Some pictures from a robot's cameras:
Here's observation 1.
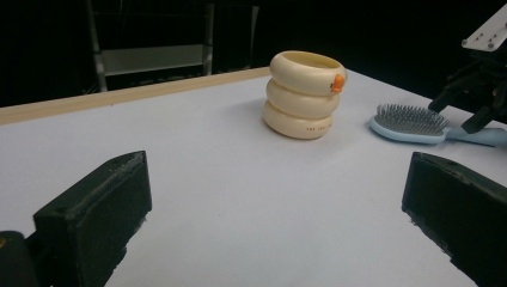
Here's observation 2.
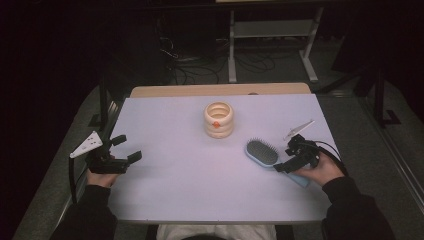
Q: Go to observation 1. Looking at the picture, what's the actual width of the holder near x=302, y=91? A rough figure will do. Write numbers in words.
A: Ten centimetres.
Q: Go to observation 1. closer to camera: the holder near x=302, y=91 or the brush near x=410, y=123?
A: The holder.
